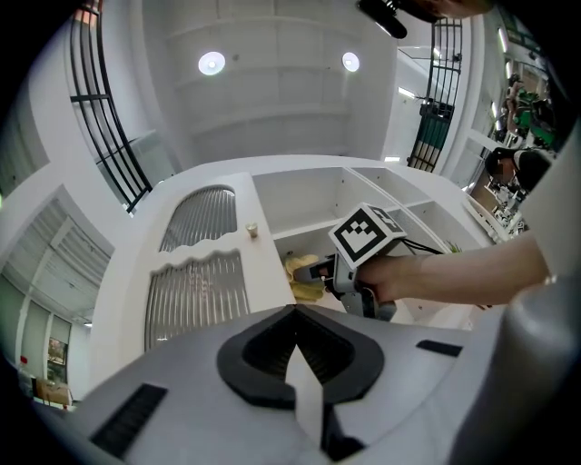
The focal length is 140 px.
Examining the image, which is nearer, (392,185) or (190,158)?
(392,185)

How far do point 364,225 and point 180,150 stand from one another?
12.855 feet

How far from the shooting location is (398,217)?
0.361 metres

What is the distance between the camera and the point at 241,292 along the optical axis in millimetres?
176

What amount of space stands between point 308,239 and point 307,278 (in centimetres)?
8.7

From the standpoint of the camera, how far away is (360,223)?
0.162 meters

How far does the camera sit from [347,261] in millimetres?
165

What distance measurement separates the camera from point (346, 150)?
3.824 m

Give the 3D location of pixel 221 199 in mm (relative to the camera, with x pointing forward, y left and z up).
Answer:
(339, 194, 94)

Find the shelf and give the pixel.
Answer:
[304,227]

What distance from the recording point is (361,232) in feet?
0.523

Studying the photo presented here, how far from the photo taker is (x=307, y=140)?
3380 millimetres

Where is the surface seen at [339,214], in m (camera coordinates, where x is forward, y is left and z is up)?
(0.664, -0.237, 0.098)

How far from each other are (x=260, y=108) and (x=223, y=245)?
3860mm

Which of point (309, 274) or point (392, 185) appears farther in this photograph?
point (392, 185)

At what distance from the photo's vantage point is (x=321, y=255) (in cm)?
36.2

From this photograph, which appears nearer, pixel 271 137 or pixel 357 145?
pixel 271 137

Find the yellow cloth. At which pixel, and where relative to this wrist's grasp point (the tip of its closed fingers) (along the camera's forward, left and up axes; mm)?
(306,291), offset (151, -19, -61)

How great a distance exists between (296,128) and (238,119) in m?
1.487
